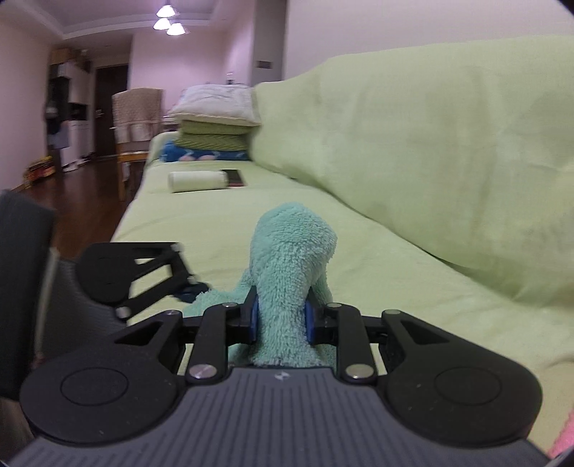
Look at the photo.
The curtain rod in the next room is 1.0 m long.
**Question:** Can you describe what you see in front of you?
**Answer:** My black gripper is holding a bunched-up pale teal cloth in front of a long surface draped in a pale green cover, with a pile of folded fabrics and a room in the blurry background.

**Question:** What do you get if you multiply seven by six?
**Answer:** Seven multiplied by six is forty-two.

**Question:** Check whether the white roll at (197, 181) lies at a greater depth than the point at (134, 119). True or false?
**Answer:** False.

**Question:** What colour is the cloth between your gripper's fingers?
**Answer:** Pale teal

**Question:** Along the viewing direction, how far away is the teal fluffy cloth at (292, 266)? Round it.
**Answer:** 0.1 metres.

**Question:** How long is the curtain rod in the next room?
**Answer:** 1.0 m

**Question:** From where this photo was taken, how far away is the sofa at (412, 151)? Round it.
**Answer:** 0.5 metres.

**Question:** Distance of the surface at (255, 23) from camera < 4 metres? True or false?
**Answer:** True.

